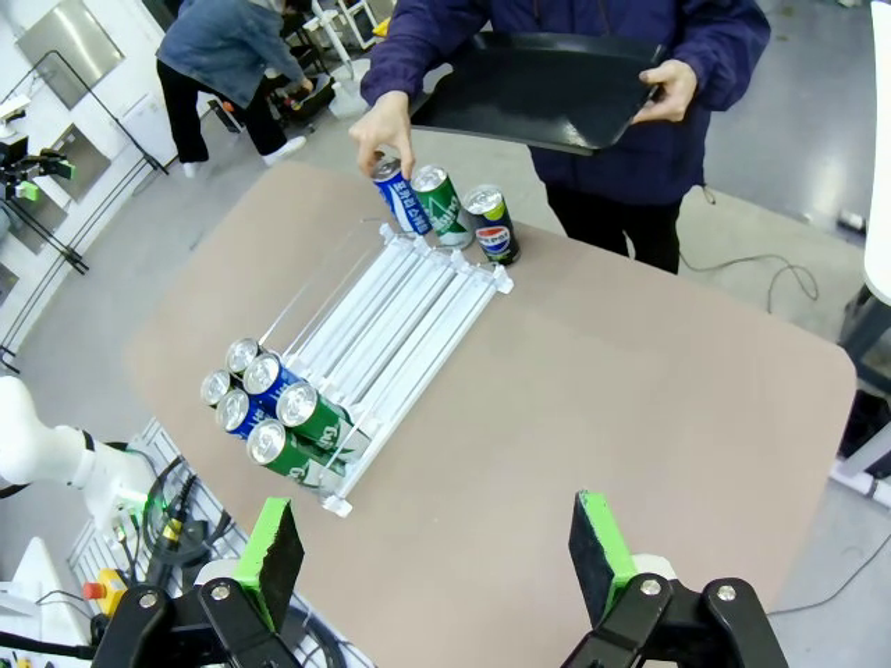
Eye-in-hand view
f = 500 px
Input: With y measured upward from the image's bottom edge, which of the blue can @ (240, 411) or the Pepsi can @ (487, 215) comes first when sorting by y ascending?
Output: the blue can
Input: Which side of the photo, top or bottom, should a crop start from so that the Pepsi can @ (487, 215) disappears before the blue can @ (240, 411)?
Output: top
